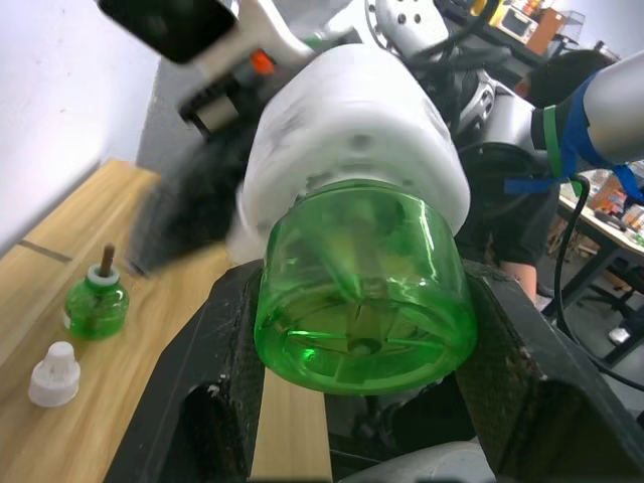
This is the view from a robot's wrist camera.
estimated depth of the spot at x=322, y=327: 2.8in.
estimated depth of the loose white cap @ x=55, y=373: 9.7in.
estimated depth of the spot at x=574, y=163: 10.0in.
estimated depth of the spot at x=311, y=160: 3.8in.
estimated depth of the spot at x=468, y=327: 2.8in.
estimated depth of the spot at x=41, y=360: 10.9in.
